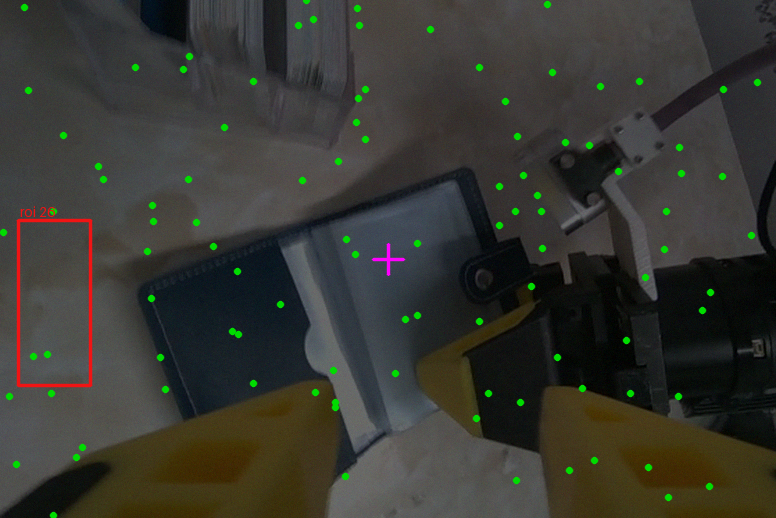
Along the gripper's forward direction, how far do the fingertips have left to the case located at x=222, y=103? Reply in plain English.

13.4 cm forward.

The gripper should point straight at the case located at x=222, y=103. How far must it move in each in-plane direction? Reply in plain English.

Just 8.3 cm left and 1.8 cm up.

